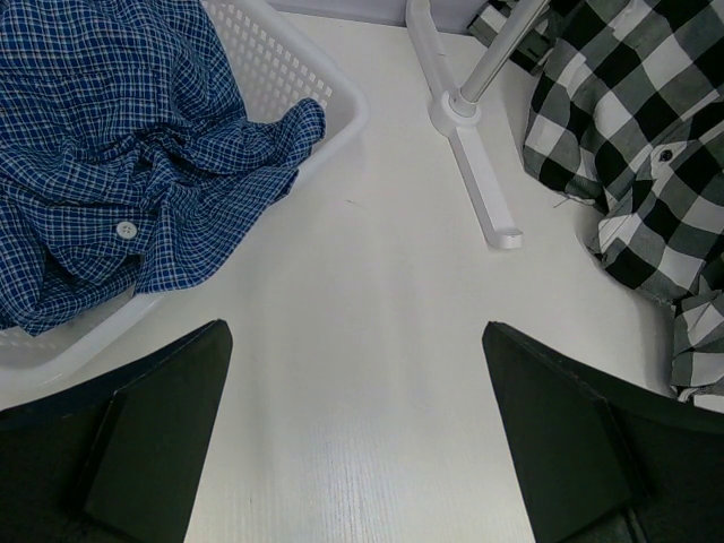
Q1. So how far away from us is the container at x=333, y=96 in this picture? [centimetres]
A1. approx. 39.8cm

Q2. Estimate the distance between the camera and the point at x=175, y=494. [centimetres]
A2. approx. 10.5cm

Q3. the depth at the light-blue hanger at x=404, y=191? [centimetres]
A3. not visible

